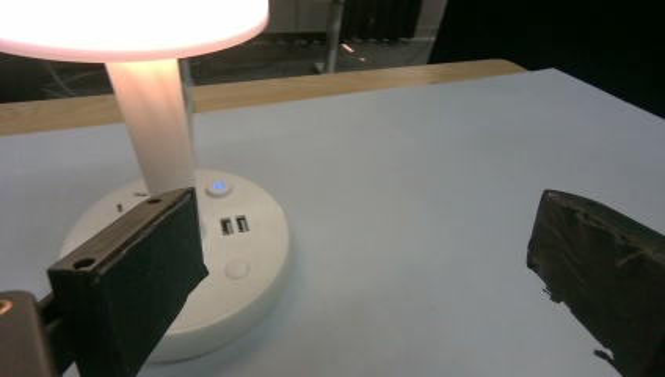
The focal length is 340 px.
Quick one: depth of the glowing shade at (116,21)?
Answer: 9.3 cm
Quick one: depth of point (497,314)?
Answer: 20.9 cm
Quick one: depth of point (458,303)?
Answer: 21.1 cm
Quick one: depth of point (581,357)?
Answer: 19.6 cm
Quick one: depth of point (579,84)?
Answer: 53.6 cm
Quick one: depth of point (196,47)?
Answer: 9.9 cm
